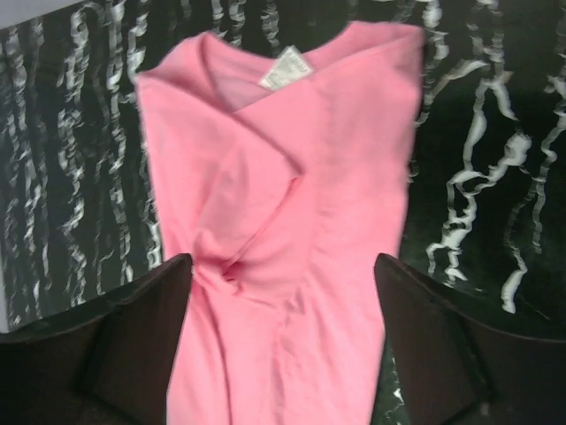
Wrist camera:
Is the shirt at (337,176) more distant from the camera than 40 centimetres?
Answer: no
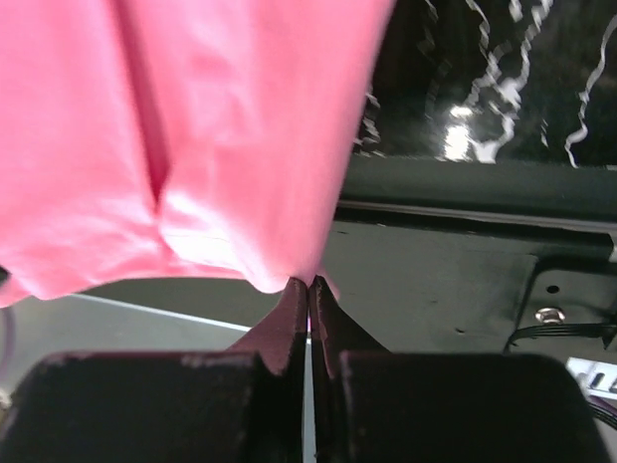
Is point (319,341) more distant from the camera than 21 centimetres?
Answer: no
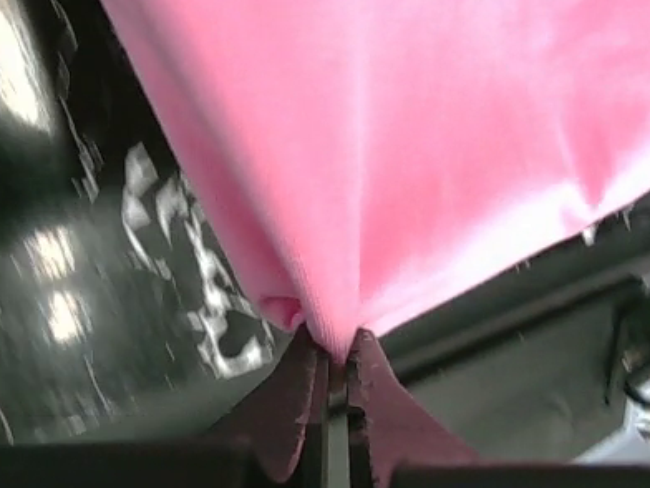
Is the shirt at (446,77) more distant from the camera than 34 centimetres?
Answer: no
